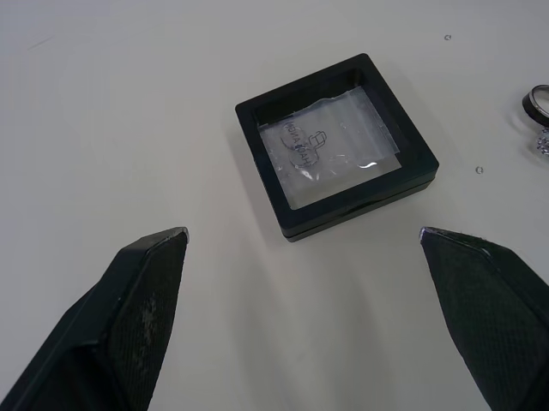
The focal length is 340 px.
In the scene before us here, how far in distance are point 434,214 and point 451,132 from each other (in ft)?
0.14

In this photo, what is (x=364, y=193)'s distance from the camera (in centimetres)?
13.6

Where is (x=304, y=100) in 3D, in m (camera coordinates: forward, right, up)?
(0.163, 0.015, 0.050)

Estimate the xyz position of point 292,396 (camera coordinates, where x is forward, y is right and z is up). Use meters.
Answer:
(0.126, 0.007, -0.072)

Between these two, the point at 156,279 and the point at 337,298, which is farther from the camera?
the point at 337,298

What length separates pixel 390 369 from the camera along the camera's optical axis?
0.12m

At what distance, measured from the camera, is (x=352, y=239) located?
5.70 inches

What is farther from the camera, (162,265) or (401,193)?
(401,193)

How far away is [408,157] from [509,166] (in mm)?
45

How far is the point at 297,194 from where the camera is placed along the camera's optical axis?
155 millimetres

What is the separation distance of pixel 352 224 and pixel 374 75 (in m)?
0.07

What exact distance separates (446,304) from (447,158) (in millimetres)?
86

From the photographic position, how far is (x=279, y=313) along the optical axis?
138 millimetres

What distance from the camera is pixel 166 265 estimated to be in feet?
0.27

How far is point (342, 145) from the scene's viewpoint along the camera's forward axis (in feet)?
0.52

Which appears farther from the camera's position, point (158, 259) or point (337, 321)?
point (337, 321)

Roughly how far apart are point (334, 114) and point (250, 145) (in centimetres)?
4.5

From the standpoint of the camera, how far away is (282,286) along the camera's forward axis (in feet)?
0.47

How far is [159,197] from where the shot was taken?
0.555 ft

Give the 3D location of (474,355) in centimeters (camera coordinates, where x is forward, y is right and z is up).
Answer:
(7.5, 4.5, -3.4)

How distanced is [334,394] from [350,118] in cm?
11.8
